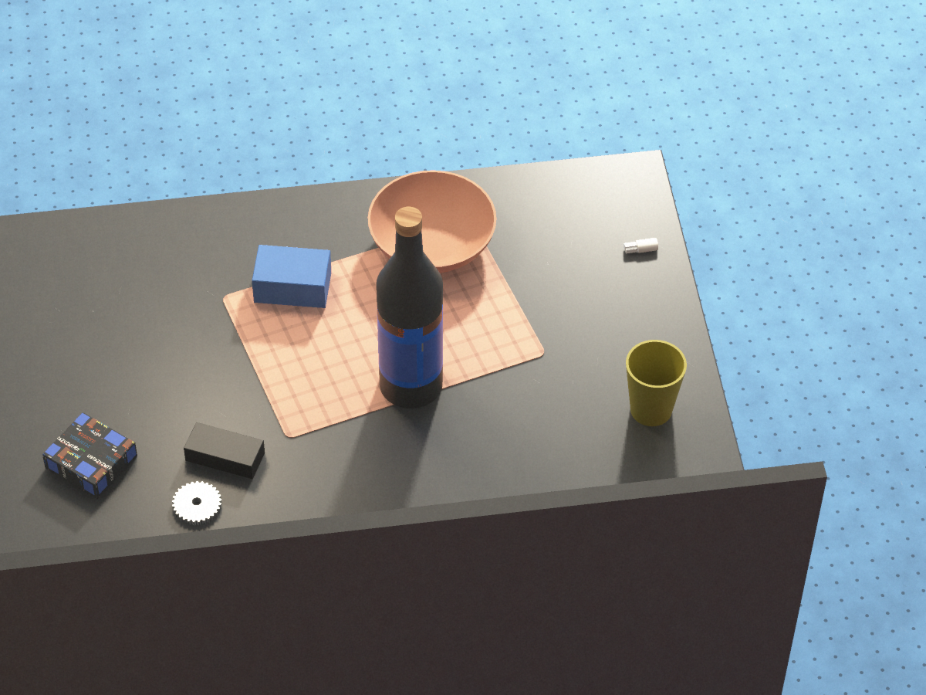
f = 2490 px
**Question:** What is the distance between the camera and the bowl at (444, 216), in cm? A rough figure will do. Don't use digits.
**Answer:** Three hundred fourteen centimetres.

**Question:** Let me know the depth of the gear at (200, 510). Give it in cm. A rough figure will do. Don't use digits.
**Answer:** Two hundred eighty-five centimetres.

**Question:** Can you estimate how far the gear at (200, 510) is from the block at (292, 276), in cm? A rough figure will do. Don't use digits.
**Answer:** Thirty-four centimetres.

**Question:** please estimate depth for the block at (292, 276)
Give it in cm. A rough figure will do. Don't use digits.
**Answer:** Three hundred three centimetres.

**Question:** How far away from the viewer does the bottle at (410, 319) sit, in cm? A rough figure will do. Don't use digits.
**Answer:** Two hundred eighty-two centimetres.

**Question:** If I'm looking through this camera, how far away is the surface at (730, 631), in cm? A rough figure will do. Don't use digits.
**Answer:** Two hundred seventy-five centimetres.

